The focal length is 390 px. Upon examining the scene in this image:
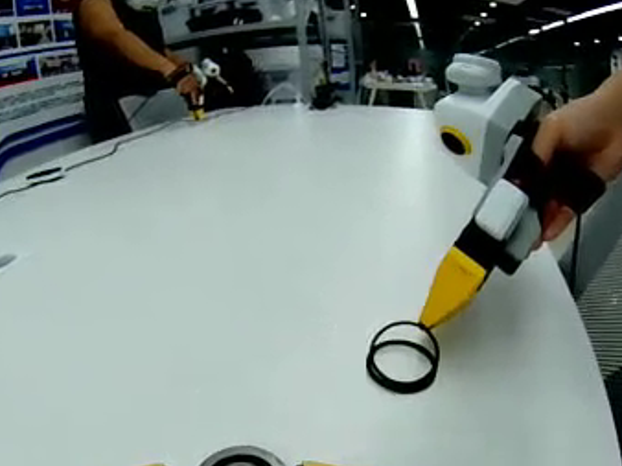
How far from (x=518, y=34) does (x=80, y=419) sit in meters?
6.890

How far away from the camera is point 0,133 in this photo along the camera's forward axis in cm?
168.9

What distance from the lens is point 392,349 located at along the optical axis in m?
0.241

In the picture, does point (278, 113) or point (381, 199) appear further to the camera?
point (278, 113)

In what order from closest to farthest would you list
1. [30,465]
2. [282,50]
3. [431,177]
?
[30,465]
[431,177]
[282,50]

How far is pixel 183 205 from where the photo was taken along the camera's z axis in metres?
0.491

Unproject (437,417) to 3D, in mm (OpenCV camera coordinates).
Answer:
(73, 96, 189)

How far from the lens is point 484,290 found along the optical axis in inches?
12.03

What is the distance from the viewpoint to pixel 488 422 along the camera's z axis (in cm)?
18.3

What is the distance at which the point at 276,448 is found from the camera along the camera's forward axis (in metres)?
0.170

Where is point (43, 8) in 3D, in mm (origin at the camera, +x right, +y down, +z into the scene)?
(-1556, -1528, 1745)

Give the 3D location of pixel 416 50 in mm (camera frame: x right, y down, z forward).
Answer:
(1765, -2852, 5519)

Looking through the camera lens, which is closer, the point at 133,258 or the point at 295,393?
the point at 295,393

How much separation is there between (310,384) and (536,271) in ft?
0.851

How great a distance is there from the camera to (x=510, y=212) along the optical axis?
0.207 metres

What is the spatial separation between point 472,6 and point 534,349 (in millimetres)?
6685

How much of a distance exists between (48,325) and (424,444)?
283mm

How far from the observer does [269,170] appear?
63.4 cm

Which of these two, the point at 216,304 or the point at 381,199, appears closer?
the point at 216,304

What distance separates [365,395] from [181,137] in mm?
986

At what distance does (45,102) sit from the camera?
76.80 inches

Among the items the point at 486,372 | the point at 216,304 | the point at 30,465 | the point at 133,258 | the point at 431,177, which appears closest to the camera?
the point at 30,465

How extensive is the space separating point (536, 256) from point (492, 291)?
0.108 meters
